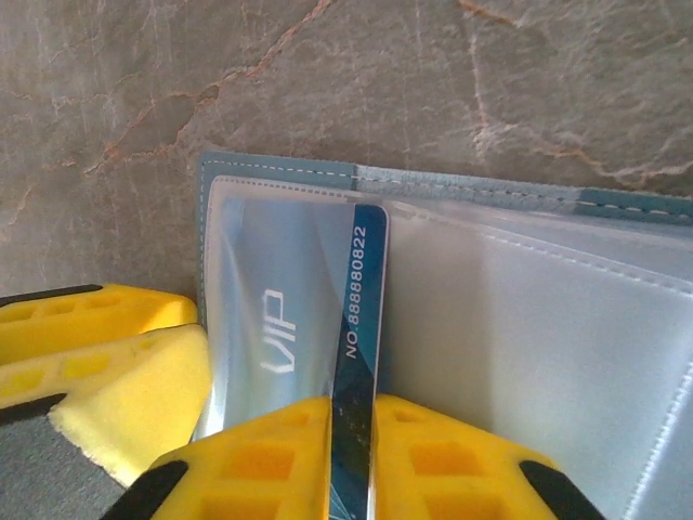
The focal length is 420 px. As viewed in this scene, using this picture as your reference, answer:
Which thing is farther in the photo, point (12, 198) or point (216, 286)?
point (12, 198)

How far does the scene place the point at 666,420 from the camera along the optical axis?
0.198 feet

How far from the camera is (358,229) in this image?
0.086 m

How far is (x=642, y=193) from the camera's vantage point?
6.6 centimetres

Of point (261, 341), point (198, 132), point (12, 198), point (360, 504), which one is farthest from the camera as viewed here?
point (12, 198)

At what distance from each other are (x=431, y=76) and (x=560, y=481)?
0.075 m

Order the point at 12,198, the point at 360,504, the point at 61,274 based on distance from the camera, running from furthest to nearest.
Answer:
the point at 12,198
the point at 61,274
the point at 360,504

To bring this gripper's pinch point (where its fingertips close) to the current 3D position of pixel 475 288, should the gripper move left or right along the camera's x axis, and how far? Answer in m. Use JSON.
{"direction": "right", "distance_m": 0.022}

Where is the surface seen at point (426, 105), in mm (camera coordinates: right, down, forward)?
(16, -31, 87)

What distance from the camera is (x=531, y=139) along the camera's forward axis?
7.6 centimetres

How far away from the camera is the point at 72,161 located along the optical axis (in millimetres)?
190

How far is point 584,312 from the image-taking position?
0.065 m

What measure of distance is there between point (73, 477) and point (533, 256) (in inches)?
3.95

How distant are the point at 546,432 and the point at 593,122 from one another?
52 mm

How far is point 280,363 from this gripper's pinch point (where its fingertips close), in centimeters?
2.2

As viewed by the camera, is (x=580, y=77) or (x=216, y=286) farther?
(x=216, y=286)

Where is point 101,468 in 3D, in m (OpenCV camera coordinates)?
(-0.053, 0.045, 0.089)

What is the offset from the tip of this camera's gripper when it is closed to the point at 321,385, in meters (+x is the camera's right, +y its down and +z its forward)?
(-0.007, -0.006, 0.002)

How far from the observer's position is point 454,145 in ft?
0.277

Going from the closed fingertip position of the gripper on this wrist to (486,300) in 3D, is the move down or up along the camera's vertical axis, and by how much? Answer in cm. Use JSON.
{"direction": "up", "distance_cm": 2.7}

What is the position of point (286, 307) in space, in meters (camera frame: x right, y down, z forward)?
(-0.015, 0.012, 0.102)

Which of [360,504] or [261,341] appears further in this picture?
[261,341]

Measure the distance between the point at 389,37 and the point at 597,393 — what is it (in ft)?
0.260

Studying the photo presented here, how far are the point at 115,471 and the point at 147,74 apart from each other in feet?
0.414

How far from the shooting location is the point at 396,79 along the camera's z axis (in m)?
0.091

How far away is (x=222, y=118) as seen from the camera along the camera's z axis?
125 mm
